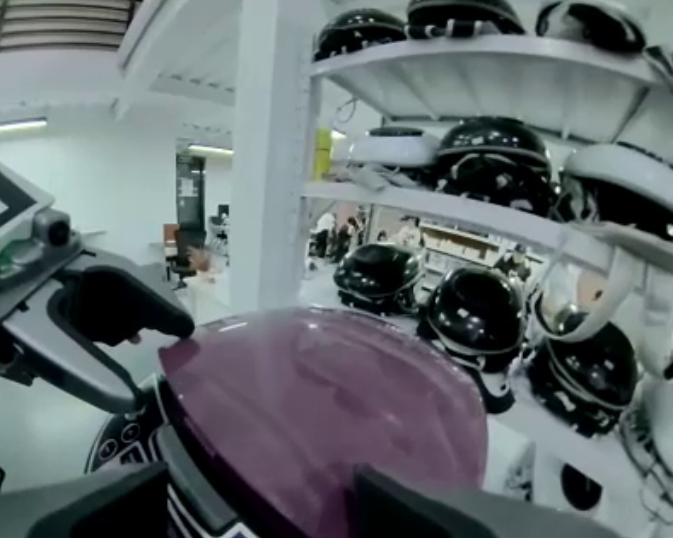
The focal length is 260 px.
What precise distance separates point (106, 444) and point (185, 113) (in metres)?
4.724

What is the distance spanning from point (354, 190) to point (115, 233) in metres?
4.071

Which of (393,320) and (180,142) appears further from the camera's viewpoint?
(180,142)

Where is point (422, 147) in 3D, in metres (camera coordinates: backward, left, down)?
(-0.777, -0.258, -0.355)

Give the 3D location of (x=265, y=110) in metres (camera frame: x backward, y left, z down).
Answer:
(-0.835, 0.208, -0.551)

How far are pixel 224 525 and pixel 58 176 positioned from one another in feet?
14.916

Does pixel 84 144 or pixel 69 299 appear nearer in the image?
pixel 69 299

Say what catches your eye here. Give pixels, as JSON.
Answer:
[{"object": "lid", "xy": [328, 410]}]

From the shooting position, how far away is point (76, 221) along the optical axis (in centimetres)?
257.5

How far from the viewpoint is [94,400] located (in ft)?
0.270

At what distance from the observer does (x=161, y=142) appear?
3494 millimetres

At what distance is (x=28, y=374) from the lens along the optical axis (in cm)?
9.2

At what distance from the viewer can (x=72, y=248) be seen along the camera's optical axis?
0.420 feet

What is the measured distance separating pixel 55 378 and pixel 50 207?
0.400ft

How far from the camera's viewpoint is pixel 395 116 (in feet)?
4.183

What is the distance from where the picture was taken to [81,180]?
2589mm

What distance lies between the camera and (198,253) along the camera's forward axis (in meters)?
1.905
